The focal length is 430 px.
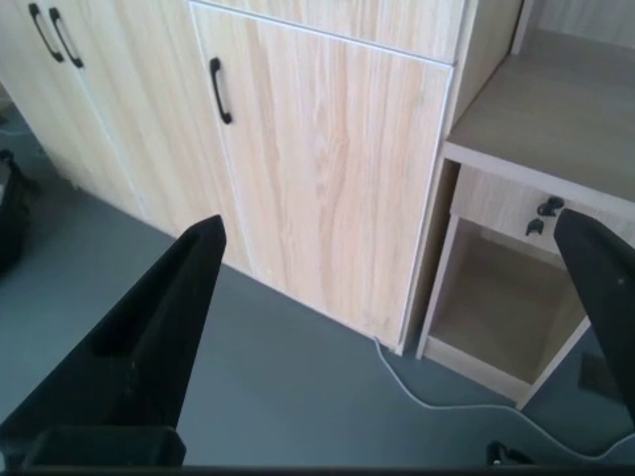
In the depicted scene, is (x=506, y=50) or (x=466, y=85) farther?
(x=506, y=50)

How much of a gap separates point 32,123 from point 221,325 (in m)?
0.745

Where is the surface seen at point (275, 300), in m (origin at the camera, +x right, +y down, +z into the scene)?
(-0.107, 0.168, 1.153)

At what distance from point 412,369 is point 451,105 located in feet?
2.217

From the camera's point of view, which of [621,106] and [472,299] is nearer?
[621,106]

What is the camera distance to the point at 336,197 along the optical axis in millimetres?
756

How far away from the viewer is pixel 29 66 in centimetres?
102.1

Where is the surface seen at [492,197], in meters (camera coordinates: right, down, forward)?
(0.252, -0.057, 0.602)

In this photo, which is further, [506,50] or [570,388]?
[570,388]

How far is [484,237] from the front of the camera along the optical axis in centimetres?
110.3

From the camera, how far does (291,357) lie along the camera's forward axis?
41.53 inches

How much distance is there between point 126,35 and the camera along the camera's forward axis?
77.6 cm

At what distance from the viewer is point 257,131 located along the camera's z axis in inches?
29.64

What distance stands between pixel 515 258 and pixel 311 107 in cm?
70.3

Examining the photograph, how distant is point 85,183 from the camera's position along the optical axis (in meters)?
1.294

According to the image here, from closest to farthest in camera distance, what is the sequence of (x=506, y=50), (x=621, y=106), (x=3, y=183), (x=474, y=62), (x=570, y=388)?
(x=474, y=62) → (x=621, y=106) → (x=506, y=50) → (x=570, y=388) → (x=3, y=183)

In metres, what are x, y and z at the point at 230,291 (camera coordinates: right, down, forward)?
(-0.230, 0.146, 1.181)

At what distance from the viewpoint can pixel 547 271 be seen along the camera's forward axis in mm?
1036

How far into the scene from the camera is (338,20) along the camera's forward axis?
546mm

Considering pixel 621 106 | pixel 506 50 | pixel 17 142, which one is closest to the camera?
pixel 621 106

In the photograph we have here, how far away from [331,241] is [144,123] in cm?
46.2

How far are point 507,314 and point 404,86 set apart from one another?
0.655 m

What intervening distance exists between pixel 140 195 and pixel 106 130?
0.187 meters
